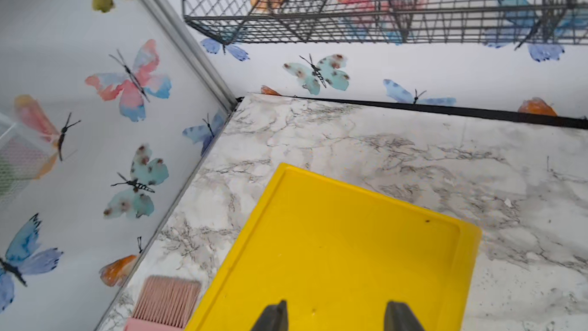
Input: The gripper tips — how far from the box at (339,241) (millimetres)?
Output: 134
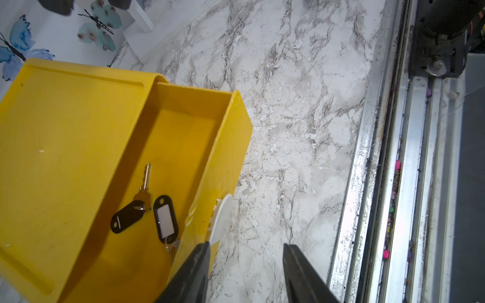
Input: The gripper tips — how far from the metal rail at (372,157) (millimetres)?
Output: 307
